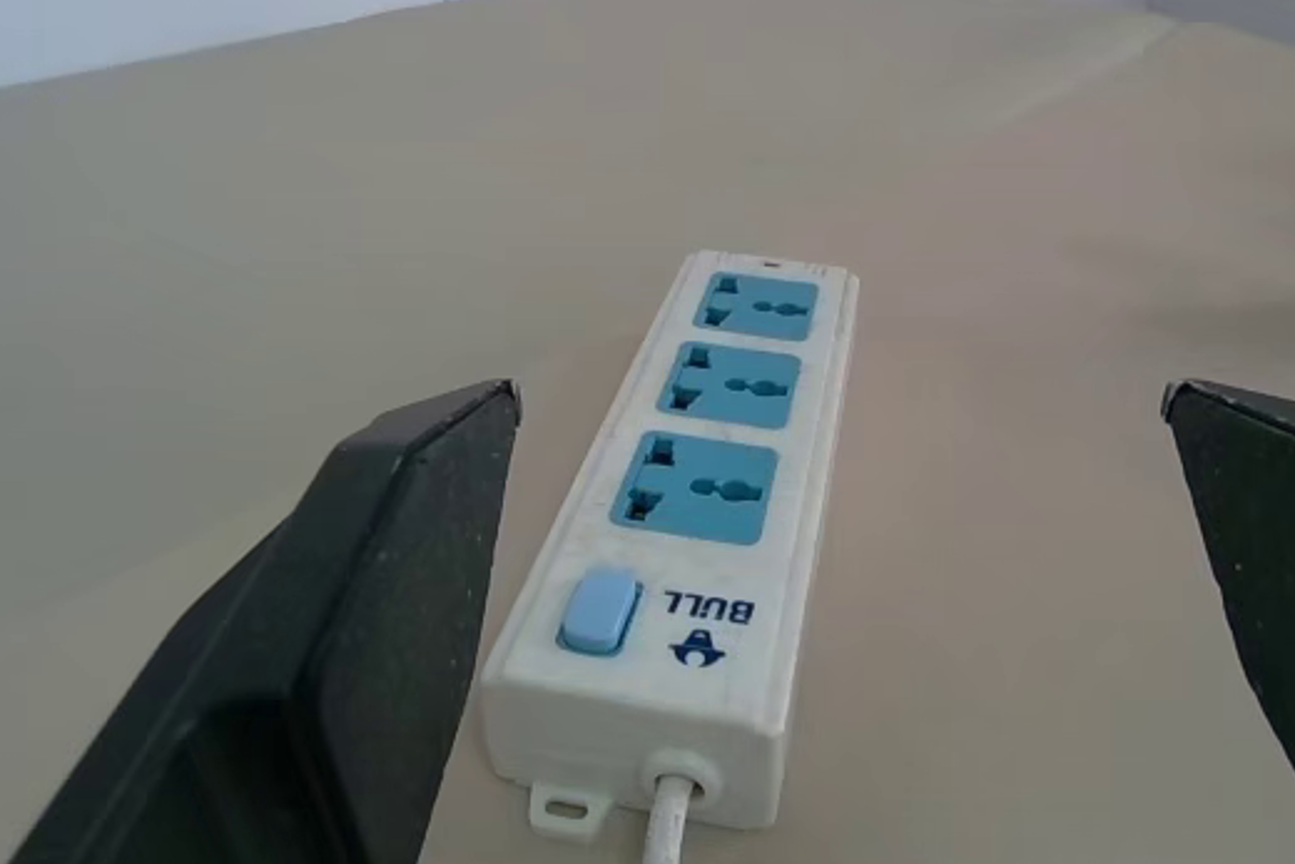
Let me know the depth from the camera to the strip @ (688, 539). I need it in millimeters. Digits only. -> 196
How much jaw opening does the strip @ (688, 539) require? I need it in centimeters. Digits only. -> 5.3
